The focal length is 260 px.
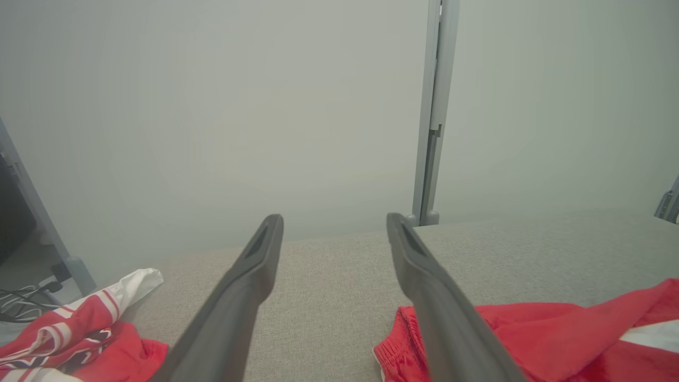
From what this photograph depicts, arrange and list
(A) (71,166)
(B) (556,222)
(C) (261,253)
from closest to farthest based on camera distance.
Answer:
(C) (261,253) → (B) (556,222) → (A) (71,166)

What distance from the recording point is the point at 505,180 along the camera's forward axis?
2.607 ft

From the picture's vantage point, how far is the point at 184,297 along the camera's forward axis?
13.60 inches

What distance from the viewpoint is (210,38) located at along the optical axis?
534 millimetres

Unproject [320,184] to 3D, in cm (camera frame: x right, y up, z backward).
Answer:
(-5.2, 5.1, -71.0)

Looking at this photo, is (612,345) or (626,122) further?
(626,122)

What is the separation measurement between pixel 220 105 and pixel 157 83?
5.30 inches

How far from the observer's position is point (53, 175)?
1.918 feet

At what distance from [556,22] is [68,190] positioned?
50.16 inches

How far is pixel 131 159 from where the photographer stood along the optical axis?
0.602 meters

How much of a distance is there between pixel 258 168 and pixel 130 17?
0.393 metres

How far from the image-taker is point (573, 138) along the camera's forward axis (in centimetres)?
75.9

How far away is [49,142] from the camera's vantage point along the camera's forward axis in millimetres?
554

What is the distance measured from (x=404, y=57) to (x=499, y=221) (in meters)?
0.427

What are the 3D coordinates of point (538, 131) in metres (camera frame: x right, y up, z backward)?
(0.574, 0.208, -0.737)

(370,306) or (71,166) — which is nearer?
(370,306)

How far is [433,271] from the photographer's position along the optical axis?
7.5 cm

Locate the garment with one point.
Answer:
(556, 339)
